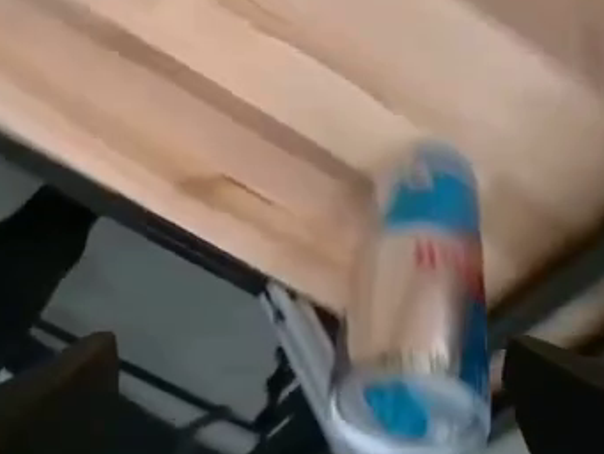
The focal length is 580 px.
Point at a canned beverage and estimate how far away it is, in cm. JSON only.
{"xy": [411, 366], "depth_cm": 18.2}
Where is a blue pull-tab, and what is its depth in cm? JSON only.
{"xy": [392, 399], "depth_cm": 18.8}
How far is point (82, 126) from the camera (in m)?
0.304
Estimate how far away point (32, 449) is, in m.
0.074
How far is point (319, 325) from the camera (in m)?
0.344
